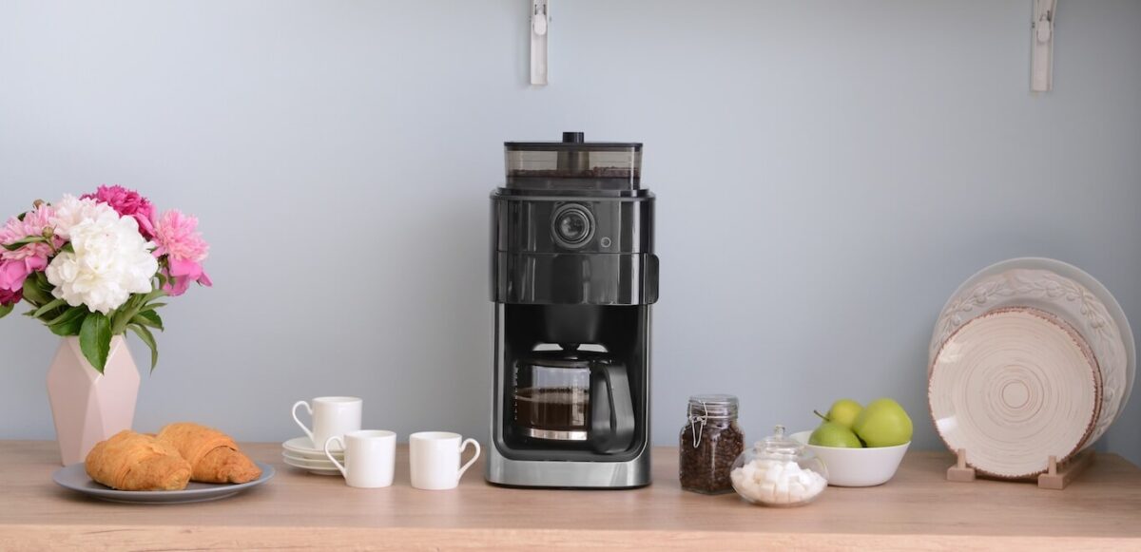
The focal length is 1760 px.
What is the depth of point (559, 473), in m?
2.082
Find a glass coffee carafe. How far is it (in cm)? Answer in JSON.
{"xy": [574, 399], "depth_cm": 211.4}
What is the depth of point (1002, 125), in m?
2.385
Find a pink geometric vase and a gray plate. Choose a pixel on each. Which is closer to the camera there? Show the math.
Pink geometric vase: at (90, 397), depth ≈ 219.2 cm
Gray plate: at (154, 496), depth ≈ 197.2 cm
Depths: 197.2 < 219.2
Closer to the camera: gray plate
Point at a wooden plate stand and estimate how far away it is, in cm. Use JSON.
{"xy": [1044, 480], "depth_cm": 213.2}
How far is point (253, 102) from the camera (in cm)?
239.1
